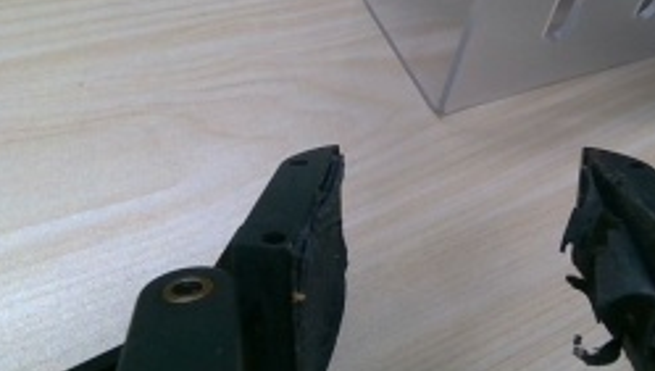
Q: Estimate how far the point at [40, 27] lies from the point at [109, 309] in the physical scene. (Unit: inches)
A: 4.1 in
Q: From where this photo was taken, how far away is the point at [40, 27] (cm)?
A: 20.3 cm
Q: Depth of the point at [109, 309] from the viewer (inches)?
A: 6.1 in
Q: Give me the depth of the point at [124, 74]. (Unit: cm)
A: 19.5 cm
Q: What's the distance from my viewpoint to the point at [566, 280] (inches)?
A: 6.1 in
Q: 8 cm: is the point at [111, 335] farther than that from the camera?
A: yes
